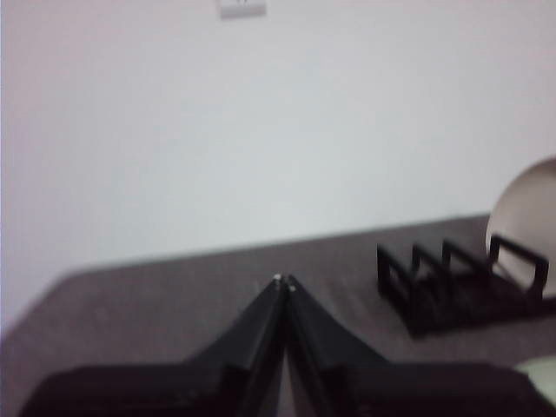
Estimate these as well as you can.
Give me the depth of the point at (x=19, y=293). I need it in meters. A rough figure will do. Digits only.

0.80

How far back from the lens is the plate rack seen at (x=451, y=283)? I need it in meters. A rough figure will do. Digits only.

0.48

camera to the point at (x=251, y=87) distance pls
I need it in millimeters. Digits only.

766

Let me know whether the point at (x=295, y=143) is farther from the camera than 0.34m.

yes

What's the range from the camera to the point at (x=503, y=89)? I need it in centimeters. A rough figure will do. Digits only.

84

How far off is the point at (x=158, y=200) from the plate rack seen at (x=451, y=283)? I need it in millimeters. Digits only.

561

